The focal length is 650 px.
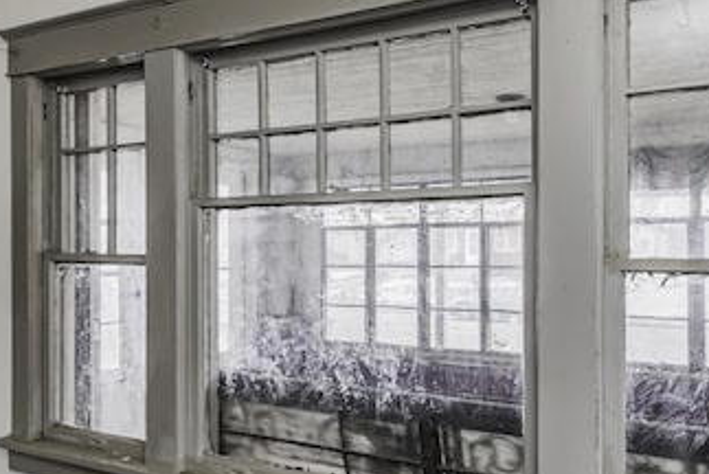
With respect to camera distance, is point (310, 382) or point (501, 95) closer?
point (501, 95)

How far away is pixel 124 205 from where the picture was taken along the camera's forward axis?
2.67m

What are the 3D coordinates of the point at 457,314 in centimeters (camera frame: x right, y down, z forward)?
(31, 23, 189)

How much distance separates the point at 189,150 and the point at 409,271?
3.01 ft

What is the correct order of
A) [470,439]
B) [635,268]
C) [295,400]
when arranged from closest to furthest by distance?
[635,268] < [470,439] < [295,400]

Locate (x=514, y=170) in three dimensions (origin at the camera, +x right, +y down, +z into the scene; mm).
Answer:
(451, -186, 1763)

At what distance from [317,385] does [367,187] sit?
677mm

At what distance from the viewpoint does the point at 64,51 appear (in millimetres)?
2659

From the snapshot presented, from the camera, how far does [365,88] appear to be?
6.70 feet

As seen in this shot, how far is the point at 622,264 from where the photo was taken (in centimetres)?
155

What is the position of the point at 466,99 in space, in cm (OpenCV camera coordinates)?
(33, -39, 184)

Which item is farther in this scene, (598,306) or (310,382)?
(310,382)

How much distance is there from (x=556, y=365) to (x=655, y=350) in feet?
0.83

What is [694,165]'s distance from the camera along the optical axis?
1.49 m

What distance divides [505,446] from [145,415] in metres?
1.34

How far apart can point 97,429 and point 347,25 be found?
1842 millimetres

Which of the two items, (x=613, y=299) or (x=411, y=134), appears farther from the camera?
(x=411, y=134)

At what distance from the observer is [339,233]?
213 cm

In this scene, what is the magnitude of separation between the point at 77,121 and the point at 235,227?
0.93 meters

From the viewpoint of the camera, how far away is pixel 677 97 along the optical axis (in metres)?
1.52

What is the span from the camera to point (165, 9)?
2355 mm

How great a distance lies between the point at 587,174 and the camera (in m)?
1.54

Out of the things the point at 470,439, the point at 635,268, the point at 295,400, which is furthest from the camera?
the point at 295,400
